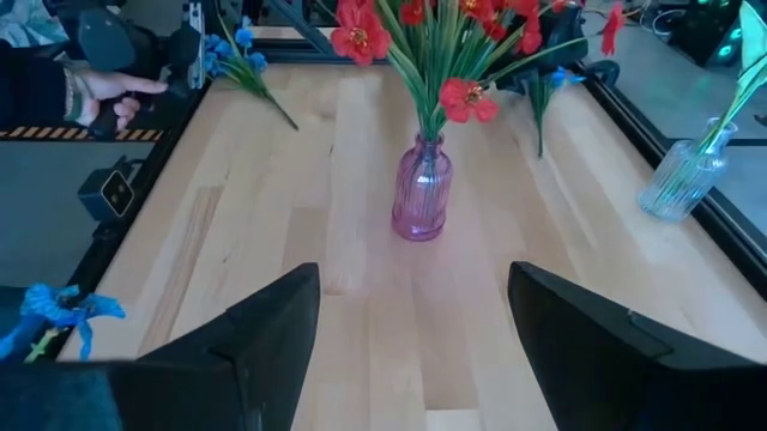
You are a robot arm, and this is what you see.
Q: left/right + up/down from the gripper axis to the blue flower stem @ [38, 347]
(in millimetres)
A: Go 320 millimetres left and 179 millimetres down.
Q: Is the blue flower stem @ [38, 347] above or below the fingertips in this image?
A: The blue flower stem @ [38, 347] appears below the fingertips in the image.
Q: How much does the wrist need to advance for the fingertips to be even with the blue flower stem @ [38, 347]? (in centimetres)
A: About 18 centimetres, forward only.
